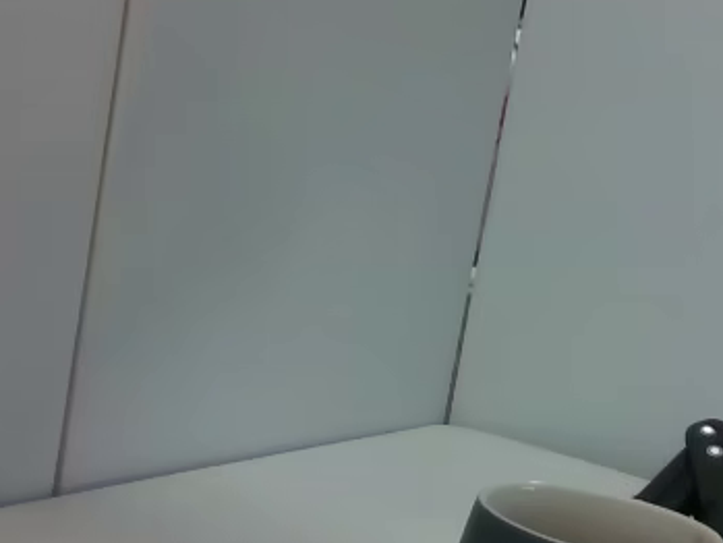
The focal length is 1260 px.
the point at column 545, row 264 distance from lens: 955 millimeters
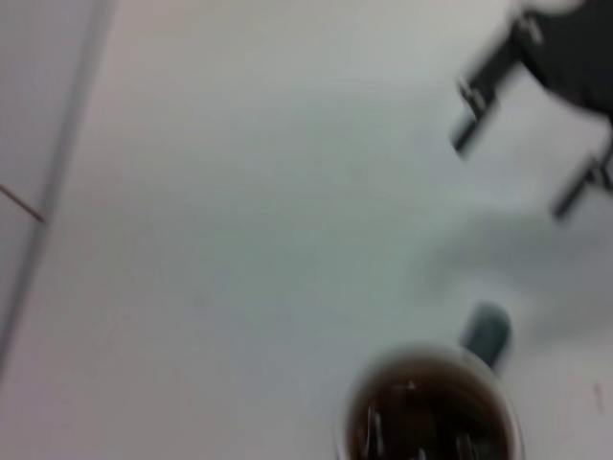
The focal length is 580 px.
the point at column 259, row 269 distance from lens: 412 millimeters
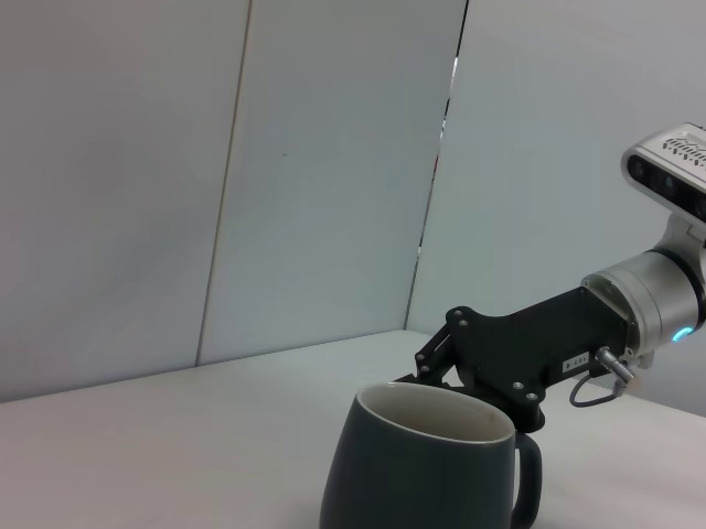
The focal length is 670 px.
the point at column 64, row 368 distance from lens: 516 millimeters
